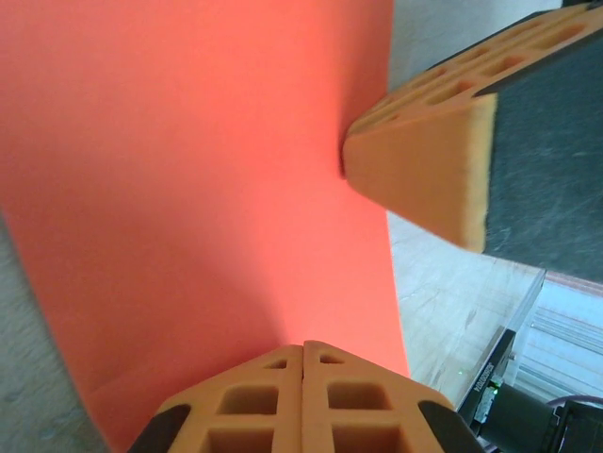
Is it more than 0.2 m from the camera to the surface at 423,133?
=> No.
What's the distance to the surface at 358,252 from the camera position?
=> 0.124 m.
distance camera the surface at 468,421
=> 0.368 m.
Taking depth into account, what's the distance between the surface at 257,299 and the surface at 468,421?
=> 0.376 m.
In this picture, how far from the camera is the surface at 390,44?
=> 0.105 m.
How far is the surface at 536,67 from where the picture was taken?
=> 0.068 m.
